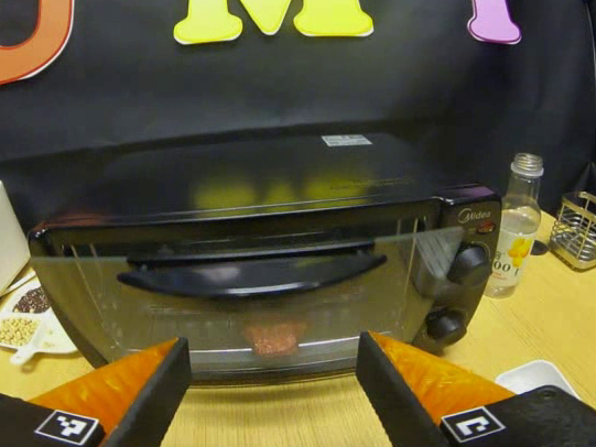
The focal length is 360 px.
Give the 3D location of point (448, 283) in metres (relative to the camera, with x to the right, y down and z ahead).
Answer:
(0.107, 0.050, 0.231)

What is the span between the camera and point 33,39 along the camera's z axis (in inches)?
14.23

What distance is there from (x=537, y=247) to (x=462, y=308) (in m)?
0.301

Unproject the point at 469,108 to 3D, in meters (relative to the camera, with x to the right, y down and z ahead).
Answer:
(0.332, -0.240, 0.580)

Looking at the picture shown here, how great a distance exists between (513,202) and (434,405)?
304 millimetres

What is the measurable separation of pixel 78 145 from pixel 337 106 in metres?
0.419

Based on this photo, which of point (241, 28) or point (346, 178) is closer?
point (346, 178)

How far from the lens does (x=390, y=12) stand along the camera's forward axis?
0.478 metres

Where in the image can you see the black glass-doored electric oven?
(259, 275)

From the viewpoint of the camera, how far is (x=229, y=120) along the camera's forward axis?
1.644 ft

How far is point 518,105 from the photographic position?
0.600 m

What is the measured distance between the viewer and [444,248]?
0.213 m

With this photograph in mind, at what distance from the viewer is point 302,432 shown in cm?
23.2

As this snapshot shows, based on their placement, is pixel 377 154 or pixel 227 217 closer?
pixel 227 217

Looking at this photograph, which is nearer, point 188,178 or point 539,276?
point 188,178

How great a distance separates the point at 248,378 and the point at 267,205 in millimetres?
173

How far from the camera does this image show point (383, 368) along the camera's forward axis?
11.9cm

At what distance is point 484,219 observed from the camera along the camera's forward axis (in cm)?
20.8
